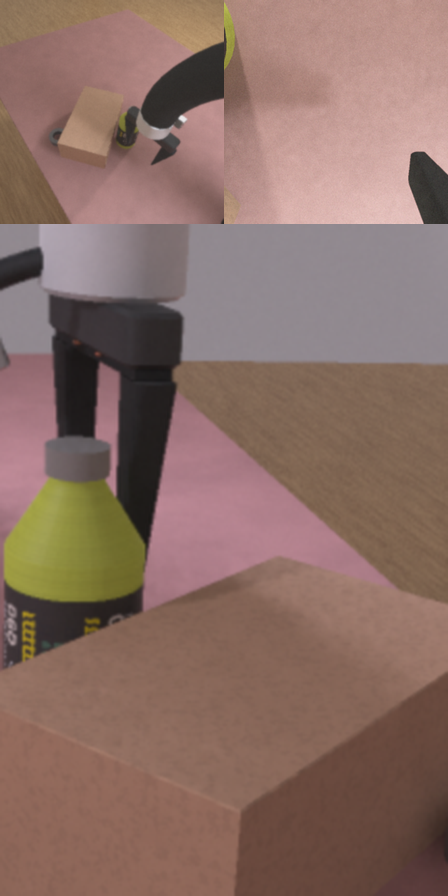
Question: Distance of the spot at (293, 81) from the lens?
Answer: ~7.2 inches

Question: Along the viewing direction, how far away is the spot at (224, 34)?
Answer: ~6.1 inches

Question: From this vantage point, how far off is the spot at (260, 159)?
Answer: ~8.0 inches

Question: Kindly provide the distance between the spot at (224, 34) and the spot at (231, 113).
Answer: ~2.1 inches

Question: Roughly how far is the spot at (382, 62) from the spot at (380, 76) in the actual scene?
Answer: ~0.3 inches

